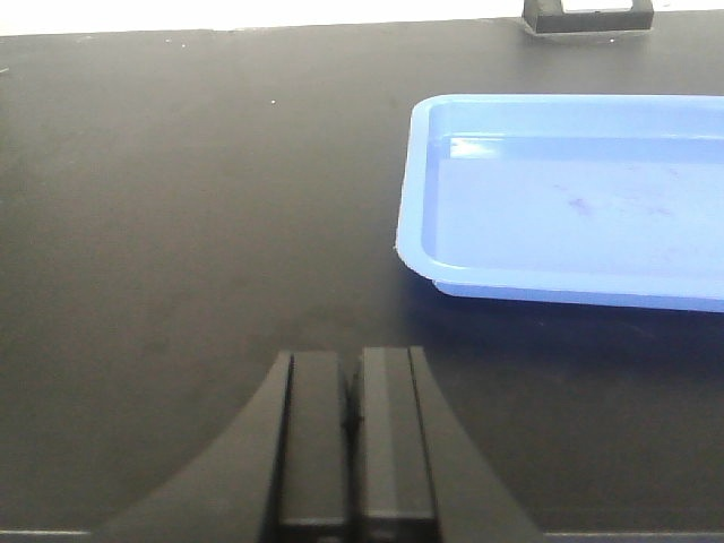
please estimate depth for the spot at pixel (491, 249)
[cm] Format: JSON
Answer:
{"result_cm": 35.9}
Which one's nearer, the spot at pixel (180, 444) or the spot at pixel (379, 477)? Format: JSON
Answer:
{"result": "spot at pixel (379, 477)"}
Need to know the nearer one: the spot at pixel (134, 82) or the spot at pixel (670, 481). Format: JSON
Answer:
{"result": "spot at pixel (670, 481)"}
